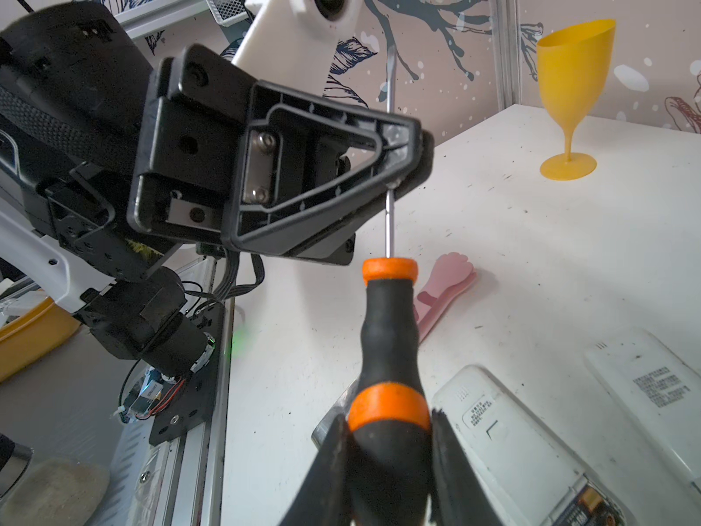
[request] Scanning this image left to right, as in English, would you reach the yellow goblet after or before the centre?
[reply] after
[request] Which side of the yellow goblet do I put my fingers on to slide it closer to the gripper, right or left, in the camera view?
[reply] right
